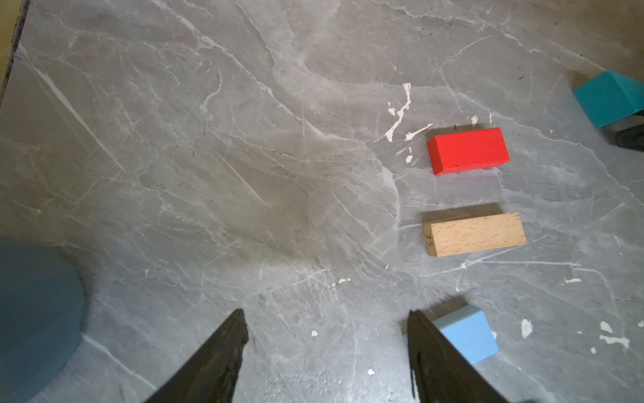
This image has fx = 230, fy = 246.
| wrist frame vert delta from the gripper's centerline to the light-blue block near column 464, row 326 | down 0.063 m |
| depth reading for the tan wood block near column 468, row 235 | 0.175 m |
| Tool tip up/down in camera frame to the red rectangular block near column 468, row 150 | up |
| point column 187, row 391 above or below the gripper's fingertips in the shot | below |
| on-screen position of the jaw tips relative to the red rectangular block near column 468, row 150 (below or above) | below |
